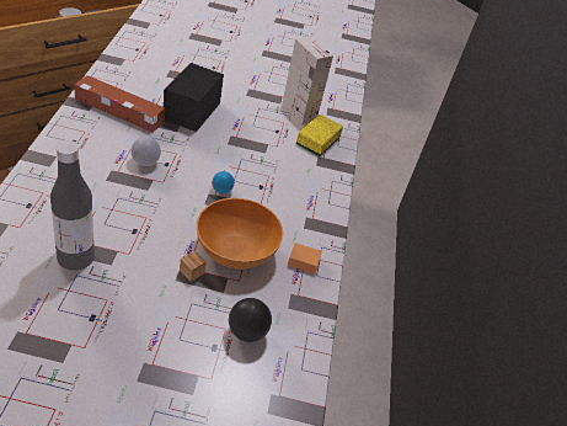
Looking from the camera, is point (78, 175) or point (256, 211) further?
point (256, 211)

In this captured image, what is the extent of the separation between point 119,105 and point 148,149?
168mm

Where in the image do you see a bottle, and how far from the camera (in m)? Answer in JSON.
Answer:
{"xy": [71, 211], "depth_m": 0.917}

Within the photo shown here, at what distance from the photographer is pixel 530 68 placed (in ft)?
4.612

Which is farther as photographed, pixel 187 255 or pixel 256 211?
pixel 256 211

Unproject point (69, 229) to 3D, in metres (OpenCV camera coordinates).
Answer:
(-0.324, 0.025, 0.942)

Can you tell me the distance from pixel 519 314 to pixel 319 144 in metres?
0.508

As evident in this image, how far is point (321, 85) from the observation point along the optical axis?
1347 mm

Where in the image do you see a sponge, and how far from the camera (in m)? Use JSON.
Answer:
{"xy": [319, 134], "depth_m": 1.330}

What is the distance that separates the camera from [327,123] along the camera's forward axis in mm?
1364

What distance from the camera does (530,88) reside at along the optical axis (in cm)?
137.6

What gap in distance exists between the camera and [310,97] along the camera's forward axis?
1354 millimetres

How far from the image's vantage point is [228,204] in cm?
111.5

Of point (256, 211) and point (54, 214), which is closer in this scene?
point (54, 214)

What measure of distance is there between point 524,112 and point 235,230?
2.326 feet

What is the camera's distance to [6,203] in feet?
3.554

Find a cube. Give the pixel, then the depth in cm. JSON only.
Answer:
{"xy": [192, 266], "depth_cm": 101.8}

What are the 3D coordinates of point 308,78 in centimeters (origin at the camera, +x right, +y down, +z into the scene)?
(5.1, -28.7, 133.0)

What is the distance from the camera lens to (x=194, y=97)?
49.96 inches

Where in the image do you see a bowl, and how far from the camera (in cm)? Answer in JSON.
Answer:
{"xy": [239, 233], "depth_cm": 112.3}

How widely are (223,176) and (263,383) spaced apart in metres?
0.409
